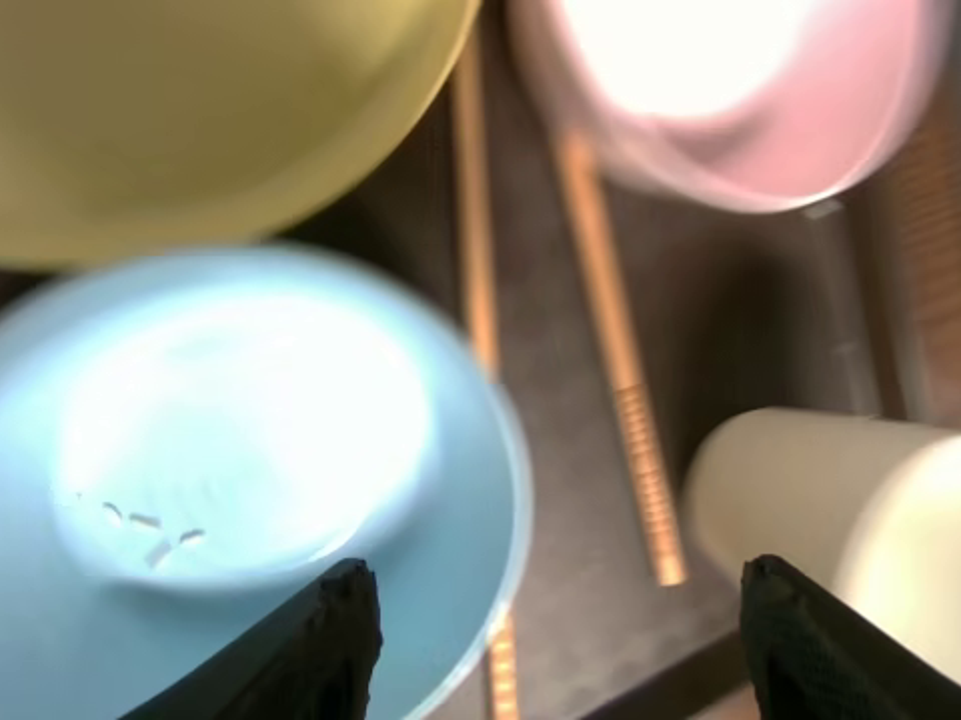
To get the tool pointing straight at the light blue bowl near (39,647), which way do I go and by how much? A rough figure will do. In its own frame, the gripper should go toward the light blue bowl near (39,647) by 11 cm left and 4 cm down.
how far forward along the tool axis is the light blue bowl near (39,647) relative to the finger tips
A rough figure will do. The forward offset of the light blue bowl near (39,647) from the gripper's fingertips along the tool axis is 3 cm.
